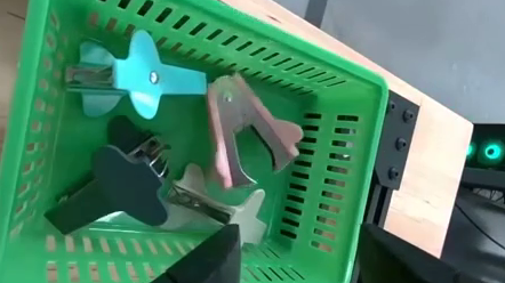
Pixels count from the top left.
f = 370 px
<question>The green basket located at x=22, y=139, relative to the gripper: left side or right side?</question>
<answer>Left</answer>
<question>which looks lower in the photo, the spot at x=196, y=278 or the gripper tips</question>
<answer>The spot at x=196, y=278</answer>
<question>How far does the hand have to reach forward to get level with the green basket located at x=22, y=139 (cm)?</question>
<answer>Roughly 0.7 cm</answer>
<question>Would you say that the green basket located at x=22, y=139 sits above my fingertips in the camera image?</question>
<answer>Yes</answer>
